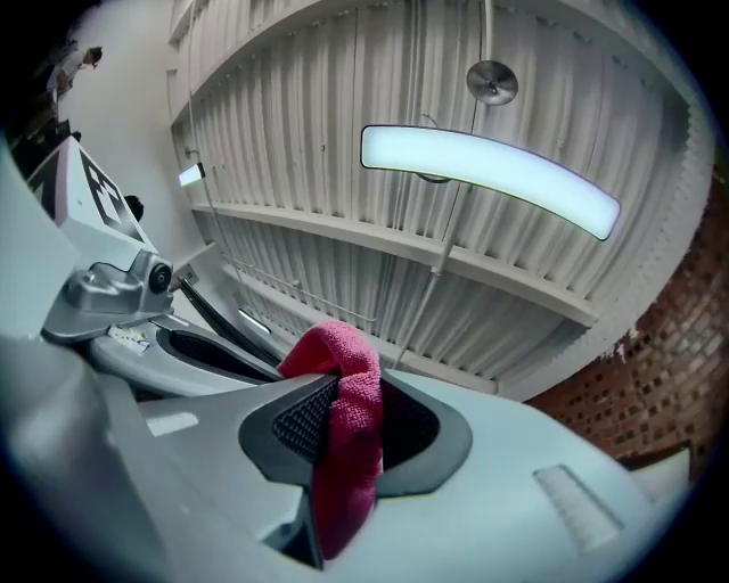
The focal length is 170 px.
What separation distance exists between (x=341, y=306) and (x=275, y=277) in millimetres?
1138

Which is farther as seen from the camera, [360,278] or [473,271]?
[360,278]

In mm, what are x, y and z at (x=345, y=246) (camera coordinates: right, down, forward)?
(-146, -314, 1500)

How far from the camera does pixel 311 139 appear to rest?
41.08 inches

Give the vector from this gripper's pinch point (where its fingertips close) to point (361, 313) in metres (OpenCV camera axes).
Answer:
(0.000, 0.313, 1.856)

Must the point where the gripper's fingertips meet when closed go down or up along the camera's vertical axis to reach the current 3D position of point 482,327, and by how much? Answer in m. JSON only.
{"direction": "down", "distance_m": 0.376}

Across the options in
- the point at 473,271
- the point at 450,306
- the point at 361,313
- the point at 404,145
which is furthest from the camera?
the point at 361,313

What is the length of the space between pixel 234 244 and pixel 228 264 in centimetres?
82.2

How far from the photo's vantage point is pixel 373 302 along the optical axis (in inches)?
69.63

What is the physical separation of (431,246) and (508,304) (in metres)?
0.851

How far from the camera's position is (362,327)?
214.7cm

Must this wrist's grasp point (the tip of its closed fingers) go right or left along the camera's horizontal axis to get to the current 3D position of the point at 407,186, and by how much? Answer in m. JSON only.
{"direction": "right", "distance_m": 0.301}

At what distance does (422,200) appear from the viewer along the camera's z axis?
1.043m

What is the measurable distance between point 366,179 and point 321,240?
710mm

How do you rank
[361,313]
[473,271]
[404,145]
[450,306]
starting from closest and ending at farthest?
[404,145], [473,271], [450,306], [361,313]

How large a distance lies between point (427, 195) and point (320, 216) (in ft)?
2.879

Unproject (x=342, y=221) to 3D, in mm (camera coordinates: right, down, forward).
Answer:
(-161, -489, 1342)

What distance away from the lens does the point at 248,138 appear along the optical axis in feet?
3.887

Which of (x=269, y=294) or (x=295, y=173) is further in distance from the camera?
(x=269, y=294)

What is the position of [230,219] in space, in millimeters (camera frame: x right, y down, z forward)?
(-1867, -891, 2019)

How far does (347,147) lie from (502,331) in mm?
2017

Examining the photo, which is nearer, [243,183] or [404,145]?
[404,145]

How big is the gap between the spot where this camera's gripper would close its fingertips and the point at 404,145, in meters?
0.790

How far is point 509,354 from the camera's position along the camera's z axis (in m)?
1.424

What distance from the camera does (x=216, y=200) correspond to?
1.984 meters

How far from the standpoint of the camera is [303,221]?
4.592 ft

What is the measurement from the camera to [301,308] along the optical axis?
2.378 m
